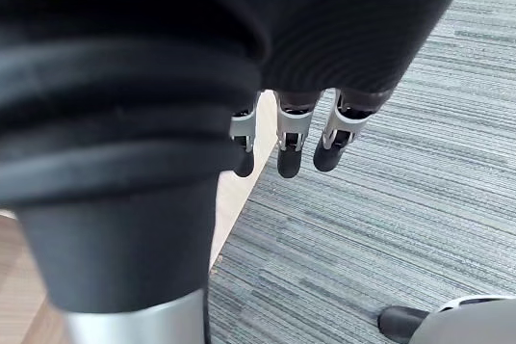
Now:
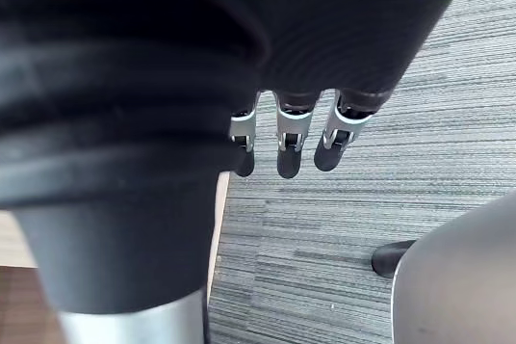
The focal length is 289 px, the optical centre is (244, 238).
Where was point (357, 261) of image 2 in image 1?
[363, 312]
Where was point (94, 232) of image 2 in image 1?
on the gripper
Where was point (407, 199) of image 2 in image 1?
[431, 268]
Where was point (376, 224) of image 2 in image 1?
[394, 281]
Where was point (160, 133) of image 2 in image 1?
on the gripper
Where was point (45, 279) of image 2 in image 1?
on the gripper
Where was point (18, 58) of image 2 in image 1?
on the gripper
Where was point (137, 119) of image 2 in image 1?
on the gripper
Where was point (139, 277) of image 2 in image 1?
on the gripper
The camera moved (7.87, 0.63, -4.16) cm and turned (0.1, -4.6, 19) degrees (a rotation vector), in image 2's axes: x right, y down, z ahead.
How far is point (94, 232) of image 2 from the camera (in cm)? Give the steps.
Match in image 1: it moves with the camera, so can't triangulate
Depth by eye ≈ 5.2 cm
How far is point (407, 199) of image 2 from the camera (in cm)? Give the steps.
Match in image 1: (431, 268)
Lens distortion: small
Corrected for the turn = (431, 268) rotated by (-0.1, 4.6, -19) degrees = (465, 200)
Disparity in x = 465 − 407 = 58 px
Pixels from centre = 465 − 244 = 221 px
Depth = (focal length × move right − pixels from centre × move ahead) / disparity = (289 × 7.87 − 221 × (-4.16)) / 58 = (2274.43 − (-919.36)) / 58 = 3193.79 / 58 = 55.1 cm
